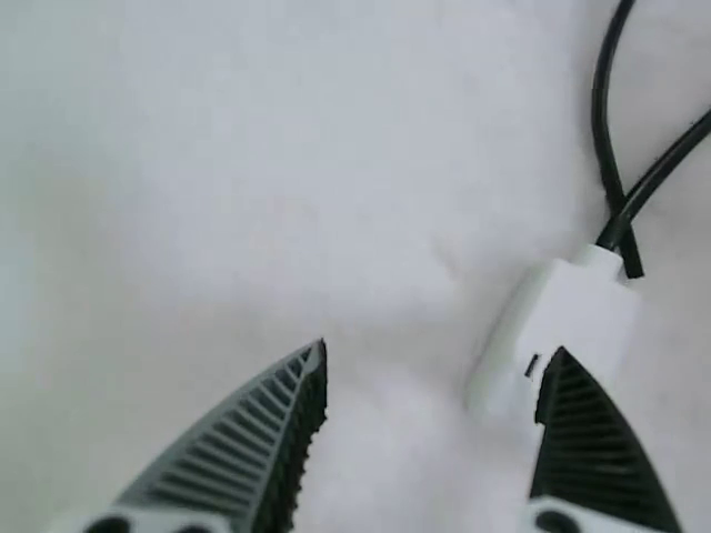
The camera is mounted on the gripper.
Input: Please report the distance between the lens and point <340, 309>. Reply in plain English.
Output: The range from the camera to point <340, 309> is 16.1 cm.
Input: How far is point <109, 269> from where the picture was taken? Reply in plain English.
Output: Seen from the camera, point <109, 269> lies at a depth of 17.2 cm.
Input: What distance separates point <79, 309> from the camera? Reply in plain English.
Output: In this image, the depth of point <79, 309> is roughly 17.5 cm.
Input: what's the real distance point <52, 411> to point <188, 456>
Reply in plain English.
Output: The distance of point <52, 411> from point <188, 456> is about 12.5 cm.
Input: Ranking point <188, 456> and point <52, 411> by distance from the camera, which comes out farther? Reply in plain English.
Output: Checking point <188, 456> against point <52, 411>, the farther from the camera turns out to be point <52, 411>.
